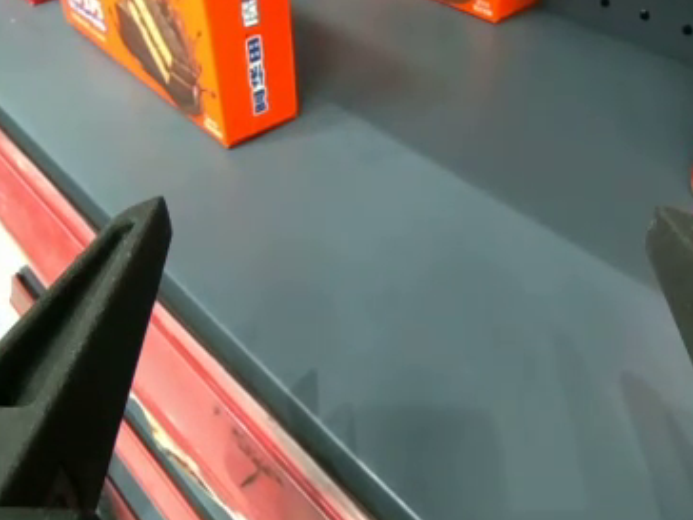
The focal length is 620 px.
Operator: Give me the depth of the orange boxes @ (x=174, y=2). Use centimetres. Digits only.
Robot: 25.4
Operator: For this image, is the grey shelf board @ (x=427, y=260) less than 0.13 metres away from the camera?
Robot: Nope
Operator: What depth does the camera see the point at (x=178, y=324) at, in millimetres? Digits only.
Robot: 217
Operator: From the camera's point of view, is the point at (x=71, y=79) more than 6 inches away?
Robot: Yep
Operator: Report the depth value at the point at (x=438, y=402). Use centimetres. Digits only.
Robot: 20.0
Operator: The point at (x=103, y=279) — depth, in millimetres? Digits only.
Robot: 100
